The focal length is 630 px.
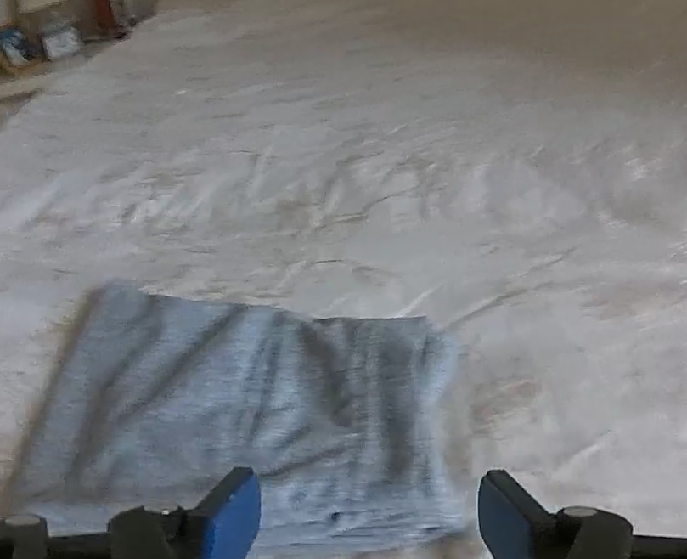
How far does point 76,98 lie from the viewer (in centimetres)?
107.6

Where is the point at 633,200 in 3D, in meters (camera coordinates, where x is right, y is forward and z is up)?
(0.290, 0.586, 0.084)

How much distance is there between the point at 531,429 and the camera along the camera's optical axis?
15.24 inches

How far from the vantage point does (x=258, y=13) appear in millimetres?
1321

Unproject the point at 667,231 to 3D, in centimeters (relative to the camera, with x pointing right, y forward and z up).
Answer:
(30.1, 53.4, 4.9)

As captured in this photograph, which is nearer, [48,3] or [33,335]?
[33,335]

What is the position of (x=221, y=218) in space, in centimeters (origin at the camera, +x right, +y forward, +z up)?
(-13.2, 67.5, 6.7)

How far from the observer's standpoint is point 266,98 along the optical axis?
0.935 metres

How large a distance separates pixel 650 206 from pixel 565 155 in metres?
0.134

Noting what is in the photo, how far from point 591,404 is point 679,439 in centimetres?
6.6

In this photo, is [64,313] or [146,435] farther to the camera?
[64,313]

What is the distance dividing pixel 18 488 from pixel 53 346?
0.559ft

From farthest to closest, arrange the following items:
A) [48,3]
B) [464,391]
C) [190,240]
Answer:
[48,3] → [190,240] → [464,391]

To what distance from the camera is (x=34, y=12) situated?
164.7 centimetres

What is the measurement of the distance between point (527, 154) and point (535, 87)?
22.0 cm

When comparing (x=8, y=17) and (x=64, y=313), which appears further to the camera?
(x=8, y=17)

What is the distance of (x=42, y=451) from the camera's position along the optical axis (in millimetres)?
419

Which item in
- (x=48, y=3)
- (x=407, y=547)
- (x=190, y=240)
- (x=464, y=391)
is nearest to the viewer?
(x=407, y=547)

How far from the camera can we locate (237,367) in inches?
18.69

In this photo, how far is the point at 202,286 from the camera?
574mm

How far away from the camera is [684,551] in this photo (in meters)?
0.075

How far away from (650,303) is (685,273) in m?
0.057

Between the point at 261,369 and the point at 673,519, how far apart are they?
1.010ft
